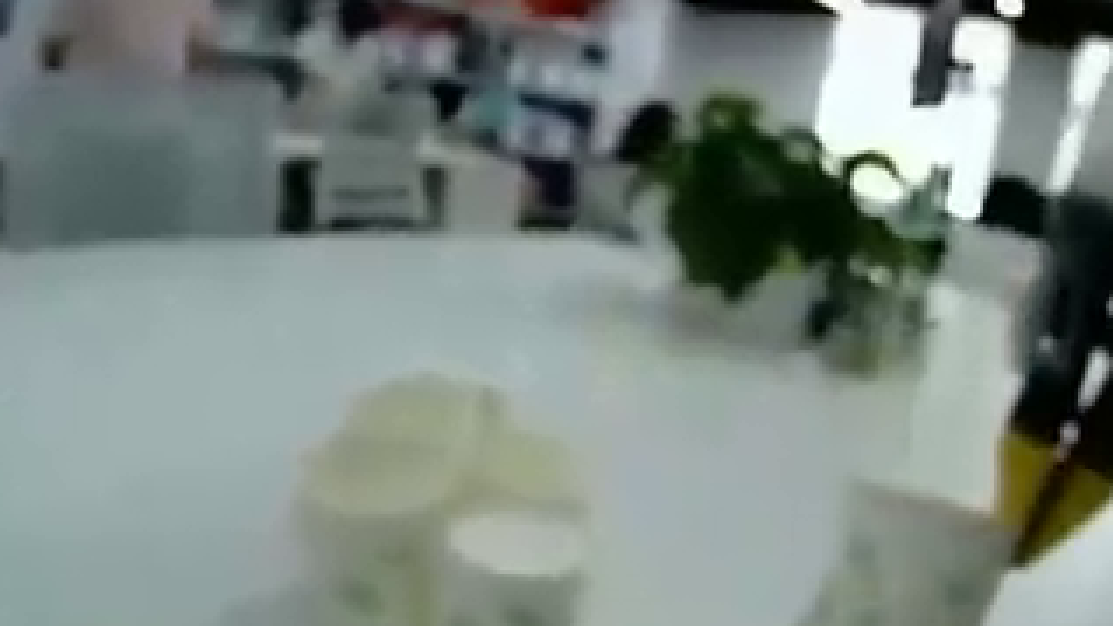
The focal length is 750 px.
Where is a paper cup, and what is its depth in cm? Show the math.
Pixel: (512, 578)
Endpoints: (438, 593), (577, 612)
Apparent size = sqrt((577 - 438)**2 + (612 - 593)**2) = 140 px
Real size ~ 5.2 cm
Depth = focal length * real size / apparent size = 750 * 5.2 / 140 = 27.9 cm
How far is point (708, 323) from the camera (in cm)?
99.8
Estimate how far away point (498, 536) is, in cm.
28.0
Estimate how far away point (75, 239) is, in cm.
89.5
